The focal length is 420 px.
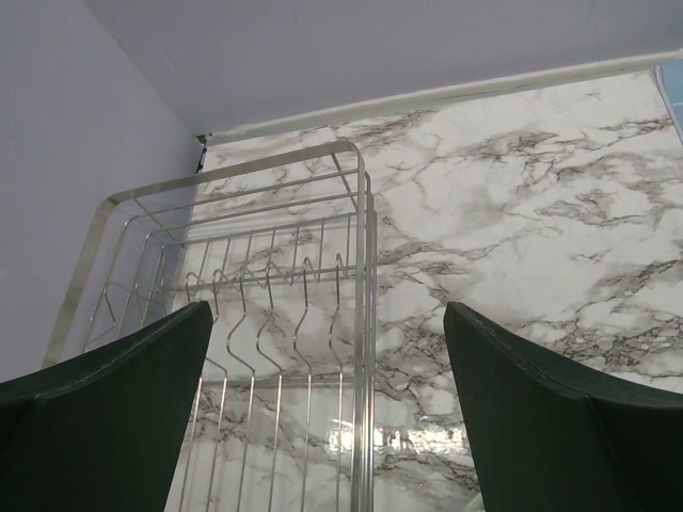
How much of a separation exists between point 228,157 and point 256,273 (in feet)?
0.634

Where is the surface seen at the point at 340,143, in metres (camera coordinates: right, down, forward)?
(-0.003, -0.103, 0.365)

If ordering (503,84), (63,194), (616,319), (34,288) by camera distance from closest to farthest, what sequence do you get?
1. (616,319)
2. (34,288)
3. (63,194)
4. (503,84)

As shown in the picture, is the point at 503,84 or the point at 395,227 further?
the point at 503,84

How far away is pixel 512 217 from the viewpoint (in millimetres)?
417

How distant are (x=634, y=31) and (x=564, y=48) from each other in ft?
0.225

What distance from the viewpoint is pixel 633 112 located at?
43.6 centimetres

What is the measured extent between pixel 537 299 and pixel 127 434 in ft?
1.179

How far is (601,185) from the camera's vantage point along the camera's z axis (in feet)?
1.339

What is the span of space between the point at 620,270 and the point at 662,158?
13.3 centimetres

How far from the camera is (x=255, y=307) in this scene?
447 millimetres

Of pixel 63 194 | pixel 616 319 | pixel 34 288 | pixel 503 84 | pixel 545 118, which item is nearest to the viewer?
pixel 616 319

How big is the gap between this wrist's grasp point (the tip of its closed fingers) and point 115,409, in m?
0.075

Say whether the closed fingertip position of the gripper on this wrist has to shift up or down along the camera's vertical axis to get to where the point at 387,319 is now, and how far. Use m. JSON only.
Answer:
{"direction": "down", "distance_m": 0.038}

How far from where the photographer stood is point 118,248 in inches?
18.39

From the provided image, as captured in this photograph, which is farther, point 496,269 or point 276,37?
point 276,37

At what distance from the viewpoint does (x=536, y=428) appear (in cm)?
8.1

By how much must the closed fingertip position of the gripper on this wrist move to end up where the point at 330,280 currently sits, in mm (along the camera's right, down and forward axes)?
(-8, 1, 290)

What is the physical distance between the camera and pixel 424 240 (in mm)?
431

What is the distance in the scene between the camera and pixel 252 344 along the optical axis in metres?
0.430

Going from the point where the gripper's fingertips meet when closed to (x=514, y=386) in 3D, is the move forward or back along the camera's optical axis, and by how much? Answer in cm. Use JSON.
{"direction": "back", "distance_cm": 5.8}

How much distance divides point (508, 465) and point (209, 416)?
14.56 inches

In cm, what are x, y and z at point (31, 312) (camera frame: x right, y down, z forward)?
(-28.2, 4.6, 37.2)

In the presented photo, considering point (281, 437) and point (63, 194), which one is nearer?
point (281, 437)

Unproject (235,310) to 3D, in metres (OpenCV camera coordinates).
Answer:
(-0.118, 0.054, 0.451)

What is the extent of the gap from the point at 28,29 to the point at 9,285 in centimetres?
23.8

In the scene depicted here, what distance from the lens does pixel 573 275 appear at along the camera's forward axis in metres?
0.377
